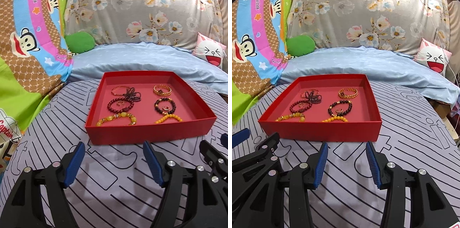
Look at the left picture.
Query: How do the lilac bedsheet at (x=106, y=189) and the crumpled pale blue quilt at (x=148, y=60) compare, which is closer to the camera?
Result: The lilac bedsheet.
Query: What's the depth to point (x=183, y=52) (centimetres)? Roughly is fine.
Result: 80 centimetres.
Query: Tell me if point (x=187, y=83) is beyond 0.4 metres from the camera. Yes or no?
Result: No.
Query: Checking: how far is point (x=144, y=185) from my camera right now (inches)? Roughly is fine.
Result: 5 inches.
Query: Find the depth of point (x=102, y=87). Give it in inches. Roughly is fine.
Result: 11 inches.
